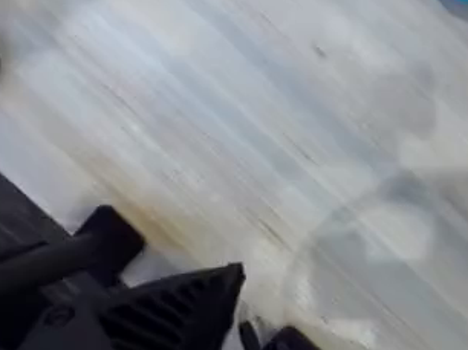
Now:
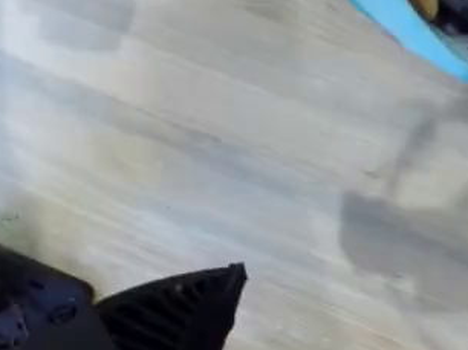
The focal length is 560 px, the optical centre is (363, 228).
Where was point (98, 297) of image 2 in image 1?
[1, 71]
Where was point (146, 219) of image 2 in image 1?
[83, 11]
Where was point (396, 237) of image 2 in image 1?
[320, 120]
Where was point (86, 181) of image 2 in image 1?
out of view
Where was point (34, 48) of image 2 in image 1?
out of view
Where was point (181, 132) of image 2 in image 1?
out of view
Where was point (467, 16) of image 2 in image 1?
out of view
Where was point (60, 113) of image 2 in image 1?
out of view
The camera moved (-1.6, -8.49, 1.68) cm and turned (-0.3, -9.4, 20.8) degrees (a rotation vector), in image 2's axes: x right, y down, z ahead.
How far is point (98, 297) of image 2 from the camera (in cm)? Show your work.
Same point in image 1: (1, 71)
Lens distortion: small
Corrected for the turn = (1, 71) rotated by (0.3, 9.4, -20.8) degrees = (89, 193)
Disparity in y = 193 - 297 = -104 px
Pixels from centre = 193 - 228 = -35 px
Depth = (focal length * move down - pixels from centre * move ahead) / disparity = (560 * (-8.49) - (-35) * 1.68) / (-104) = (-4754.4 - (-58.8)) / (-104) = -4695.6 / (-104) = 45.2 cm
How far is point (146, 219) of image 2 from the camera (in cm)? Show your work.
Same point in image 1: (83, 11)
Lens distortion: small
Corrected for the turn = (83, 11) rotated by (0.3, 9.4, -20.8) degrees = (135, 113)
Disparity in y = 113 - 219 = -106 px
Pixels from centre = 113 - 228 = -115 px
Depth = (focal length * move down - pixels from centre * move ahead) / disparity = (560 * (-8.49) - (-115) * 1.68) / (-106) = (-4754.4 - (-193.2)) / (-106) = -4561.2 / (-106) = 43.0 cm
